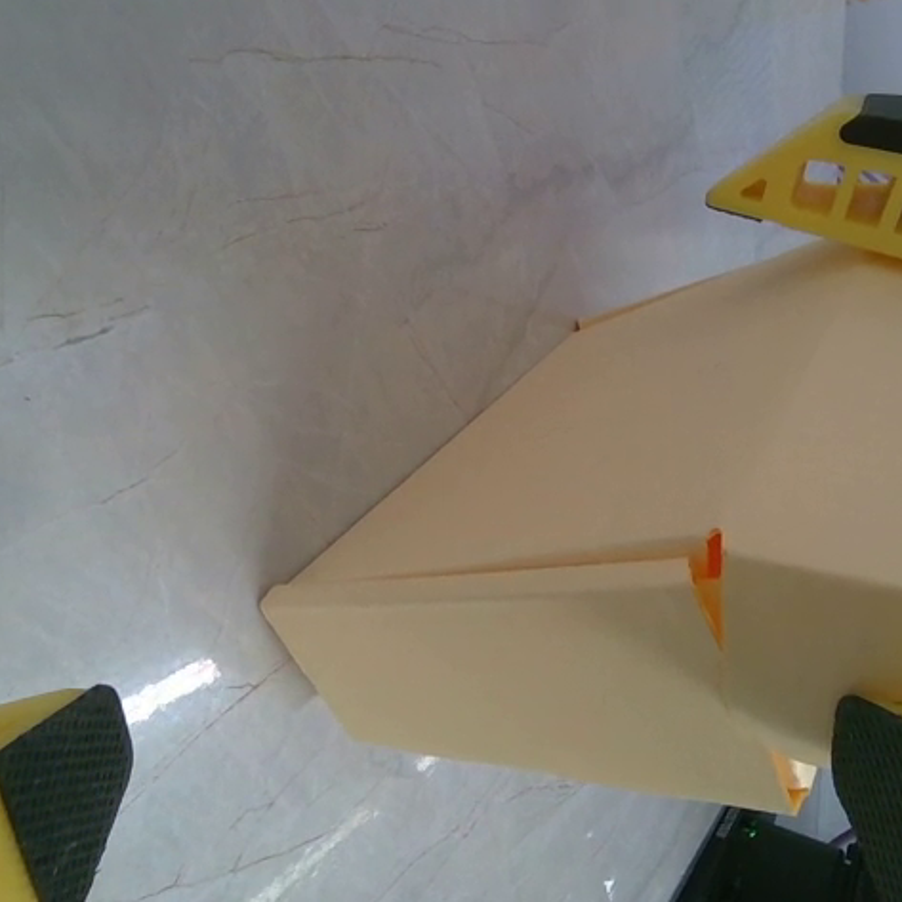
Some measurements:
- How far left/right must the TCP travel to sit in line with the paper box at pixel (880, 424)?
(1) 62 millimetres left (2) 62 millimetres right
- 2
- Along the approach direction, how far is the paper box at pixel (880, 424) past the fingertips?
(1) 18 millimetres (2) 38 millimetres (3) 56 millimetres (4) 26 millimetres
- 2
